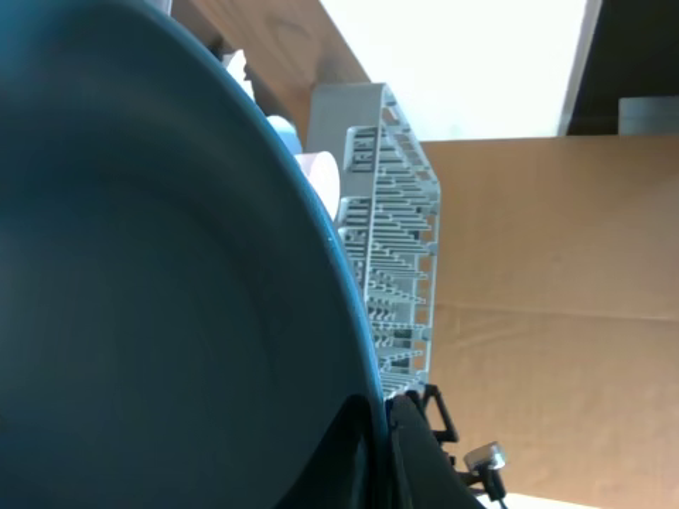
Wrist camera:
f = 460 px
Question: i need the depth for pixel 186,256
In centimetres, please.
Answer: It's about 13.5 centimetres away.

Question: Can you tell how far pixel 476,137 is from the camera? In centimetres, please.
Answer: The camera is 108.9 centimetres from pixel 476,137.

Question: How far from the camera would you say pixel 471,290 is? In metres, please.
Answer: Somewhere near 1.059 metres.

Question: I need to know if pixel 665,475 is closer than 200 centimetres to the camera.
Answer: yep

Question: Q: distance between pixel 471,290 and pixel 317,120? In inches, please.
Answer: roughly 24.2 inches

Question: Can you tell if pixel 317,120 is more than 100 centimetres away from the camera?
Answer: nope

